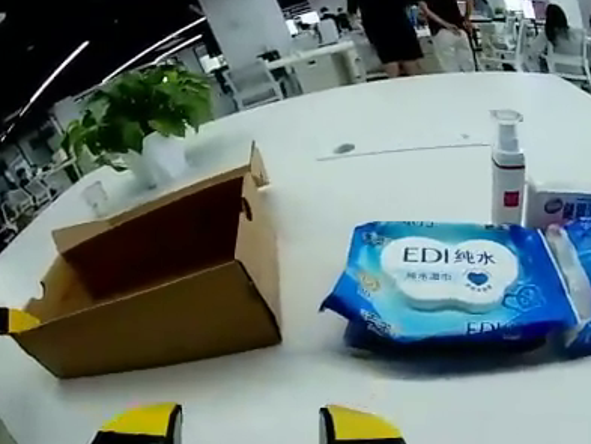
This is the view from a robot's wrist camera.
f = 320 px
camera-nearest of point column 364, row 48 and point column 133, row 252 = point column 133, row 252
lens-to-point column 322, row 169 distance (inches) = 19.6
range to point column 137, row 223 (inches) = 13.8
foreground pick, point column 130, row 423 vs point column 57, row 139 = point column 130, row 423
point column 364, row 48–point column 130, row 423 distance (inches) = 128.7
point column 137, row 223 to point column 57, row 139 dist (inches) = 234.1
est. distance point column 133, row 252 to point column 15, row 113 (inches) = 240.9
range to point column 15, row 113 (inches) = 148.3
